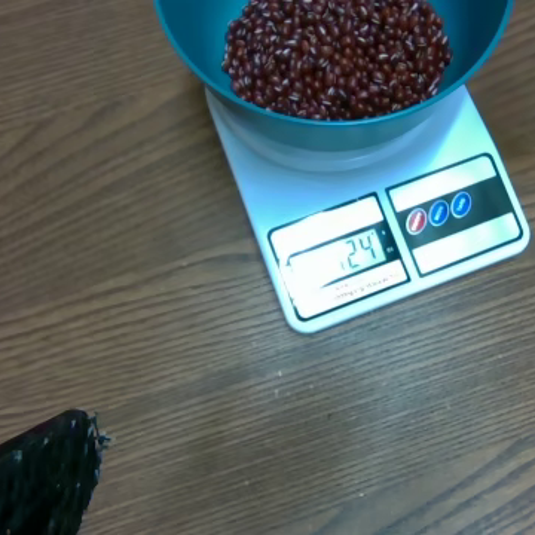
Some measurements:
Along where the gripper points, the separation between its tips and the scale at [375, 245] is 18 cm.
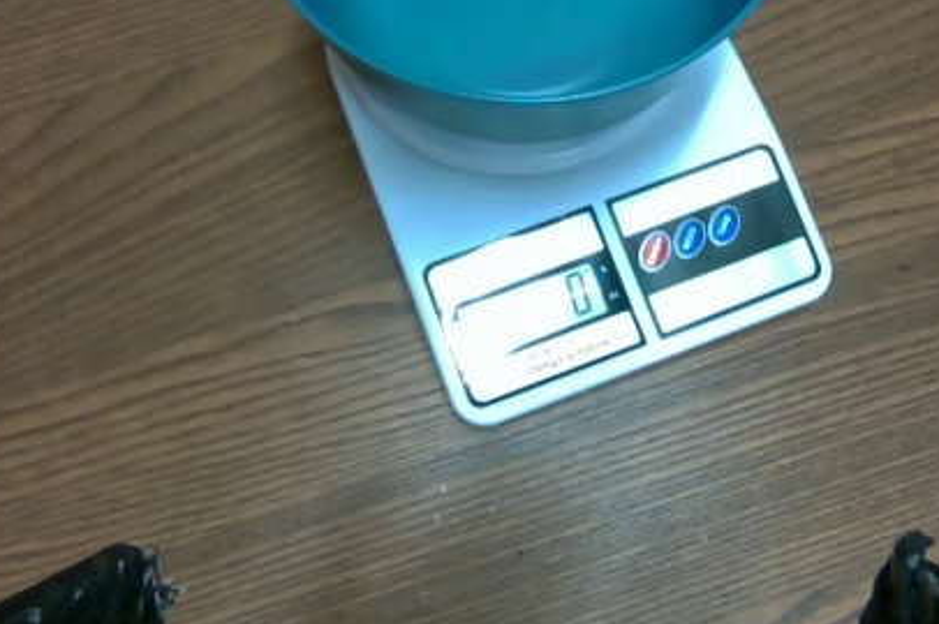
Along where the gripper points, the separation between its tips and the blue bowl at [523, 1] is 24 cm.
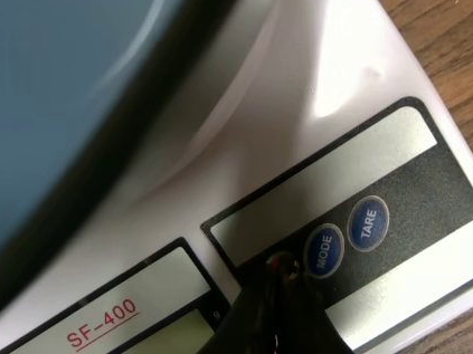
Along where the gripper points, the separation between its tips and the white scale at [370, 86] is 2 cm.
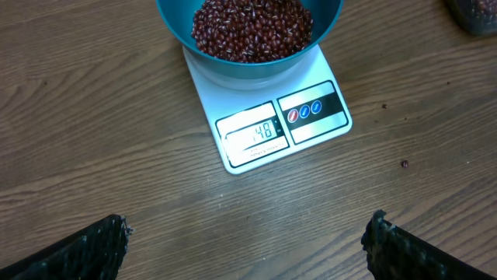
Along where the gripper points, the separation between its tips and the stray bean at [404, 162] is 18 cm.
